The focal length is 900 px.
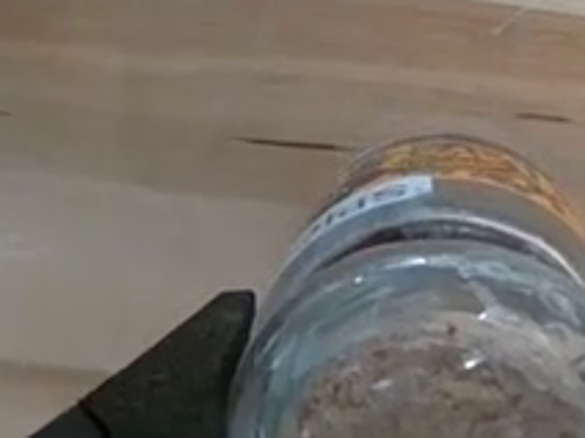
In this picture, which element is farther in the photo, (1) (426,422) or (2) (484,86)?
(2) (484,86)

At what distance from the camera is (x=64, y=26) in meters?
0.136

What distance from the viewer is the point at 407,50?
0.405ft

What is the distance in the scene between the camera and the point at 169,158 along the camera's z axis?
5.40 inches

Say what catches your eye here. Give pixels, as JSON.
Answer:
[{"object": "small clear plastic spice jar", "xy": [445, 436]}]

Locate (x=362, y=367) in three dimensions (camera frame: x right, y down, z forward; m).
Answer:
(0.005, 0.011, 0.069)

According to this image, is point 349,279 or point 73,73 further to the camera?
point 73,73

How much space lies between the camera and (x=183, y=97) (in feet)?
0.439

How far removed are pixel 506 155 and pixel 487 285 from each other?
0.159 ft

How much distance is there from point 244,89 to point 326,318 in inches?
2.51

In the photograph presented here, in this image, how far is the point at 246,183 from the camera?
0.443ft

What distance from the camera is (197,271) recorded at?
5.55 inches

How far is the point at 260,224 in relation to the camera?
0.136 m

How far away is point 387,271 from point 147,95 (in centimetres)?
7.0

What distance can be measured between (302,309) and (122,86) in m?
0.069

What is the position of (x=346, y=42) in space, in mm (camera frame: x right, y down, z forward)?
(8, -25, 125)

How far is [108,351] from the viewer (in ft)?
0.490

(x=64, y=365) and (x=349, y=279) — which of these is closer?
(x=349, y=279)
